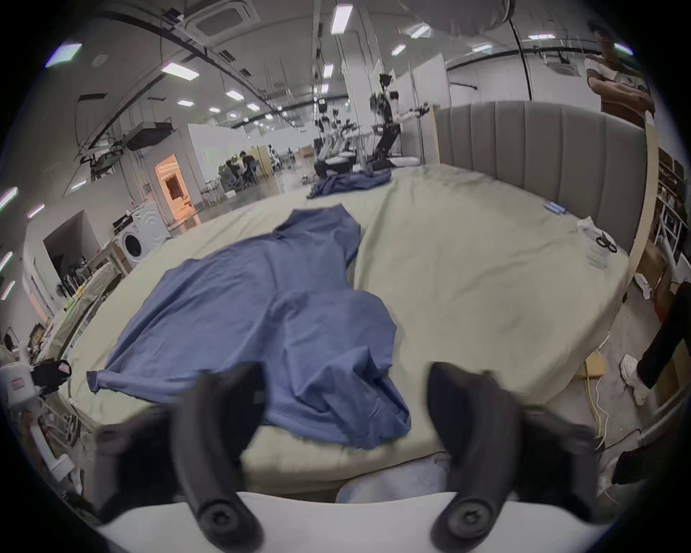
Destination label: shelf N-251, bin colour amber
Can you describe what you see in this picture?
A rumpled blue garment lies on a bed with a pale green sheet, with two dark gripper parts in front and a large workshop-like room with robots and people in the background.
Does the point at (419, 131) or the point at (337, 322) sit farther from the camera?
The point at (419, 131) is further.
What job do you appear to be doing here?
I seem to be handling laundry, probably spreading out or folding a piece of clothing on a bed.
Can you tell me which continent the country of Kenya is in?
Kenya is in Africa.
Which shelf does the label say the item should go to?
Shelf N-251
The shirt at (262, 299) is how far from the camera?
Its depth is about 30.9 centimetres.
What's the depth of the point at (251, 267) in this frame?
It's about 39.9 centimetres away.
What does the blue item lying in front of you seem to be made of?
It seems to be made of soft woven fabric.
